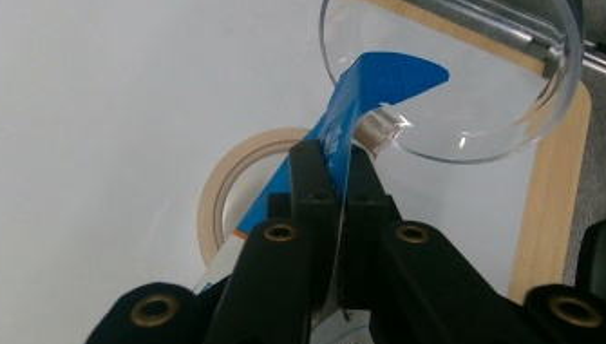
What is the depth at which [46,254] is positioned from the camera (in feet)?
0.736

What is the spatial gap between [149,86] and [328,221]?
217 millimetres

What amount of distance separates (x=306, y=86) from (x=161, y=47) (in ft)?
0.337

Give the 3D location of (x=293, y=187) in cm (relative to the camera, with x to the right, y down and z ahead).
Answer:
(-0.2, 0.4, 9.1)

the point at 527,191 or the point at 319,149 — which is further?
the point at 527,191

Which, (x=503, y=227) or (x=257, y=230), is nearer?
(x=257, y=230)

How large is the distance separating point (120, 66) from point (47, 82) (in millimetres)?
46

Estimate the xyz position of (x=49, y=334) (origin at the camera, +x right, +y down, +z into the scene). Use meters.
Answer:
(-0.142, 0.091, 0.214)

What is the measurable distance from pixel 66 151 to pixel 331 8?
0.197m

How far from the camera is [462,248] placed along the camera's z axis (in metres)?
0.268

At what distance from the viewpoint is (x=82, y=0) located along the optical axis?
0.883 ft

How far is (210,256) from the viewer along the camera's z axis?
0.149 metres

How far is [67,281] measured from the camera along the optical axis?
0.223 m

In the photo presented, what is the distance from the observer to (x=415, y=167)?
0.277 metres

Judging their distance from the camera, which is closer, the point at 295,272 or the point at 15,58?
the point at 295,272

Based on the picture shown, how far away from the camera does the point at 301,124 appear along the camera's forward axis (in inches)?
10.68

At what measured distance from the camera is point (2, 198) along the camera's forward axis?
228 mm
